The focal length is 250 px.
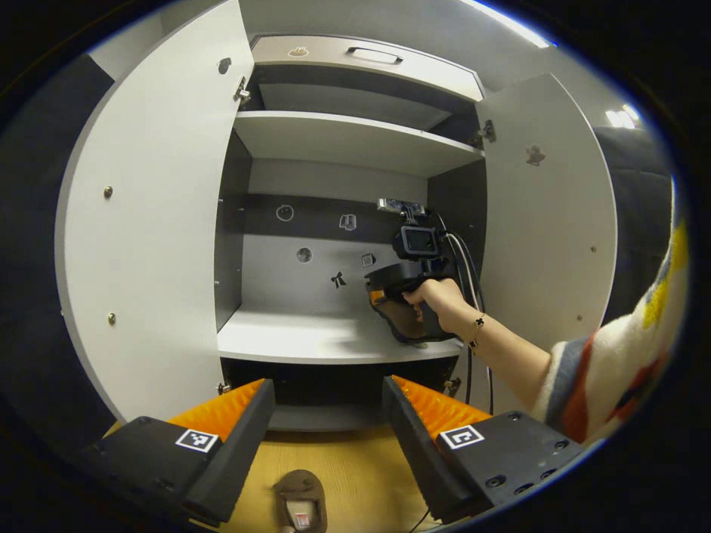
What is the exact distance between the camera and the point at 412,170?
59.5 centimetres

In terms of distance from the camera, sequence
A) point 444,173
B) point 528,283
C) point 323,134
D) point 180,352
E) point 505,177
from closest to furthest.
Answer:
1. point 180,352
2. point 528,283
3. point 505,177
4. point 323,134
5. point 444,173

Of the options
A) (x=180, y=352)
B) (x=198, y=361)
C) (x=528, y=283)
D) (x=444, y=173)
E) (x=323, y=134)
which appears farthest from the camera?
(x=444, y=173)

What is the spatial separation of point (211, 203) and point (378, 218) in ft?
1.438

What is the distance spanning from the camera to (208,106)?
193 millimetres

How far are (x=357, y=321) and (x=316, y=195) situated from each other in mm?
377

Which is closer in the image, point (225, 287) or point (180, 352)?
point (180, 352)

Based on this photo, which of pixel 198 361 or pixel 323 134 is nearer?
pixel 198 361

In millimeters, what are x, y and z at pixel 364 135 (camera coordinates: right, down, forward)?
(26, -291, 411)

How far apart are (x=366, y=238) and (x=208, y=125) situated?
0.488 metres

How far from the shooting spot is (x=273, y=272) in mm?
601

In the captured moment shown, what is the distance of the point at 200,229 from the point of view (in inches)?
10.40

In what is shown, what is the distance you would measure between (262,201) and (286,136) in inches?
8.49

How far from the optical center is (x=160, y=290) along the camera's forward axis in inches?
6.94

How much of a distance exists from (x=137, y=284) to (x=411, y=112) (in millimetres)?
713

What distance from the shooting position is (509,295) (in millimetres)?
343

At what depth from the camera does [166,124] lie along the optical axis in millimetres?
129

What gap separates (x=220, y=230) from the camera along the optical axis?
14.83 inches

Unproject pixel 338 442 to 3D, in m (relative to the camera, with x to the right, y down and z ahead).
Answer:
(-0.022, 0.485, 0.442)

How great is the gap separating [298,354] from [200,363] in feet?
0.545

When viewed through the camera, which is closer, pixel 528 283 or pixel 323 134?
pixel 528 283

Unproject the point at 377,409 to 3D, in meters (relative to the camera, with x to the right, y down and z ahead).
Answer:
(0.061, 0.364, 0.457)

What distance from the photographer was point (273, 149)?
484 mm
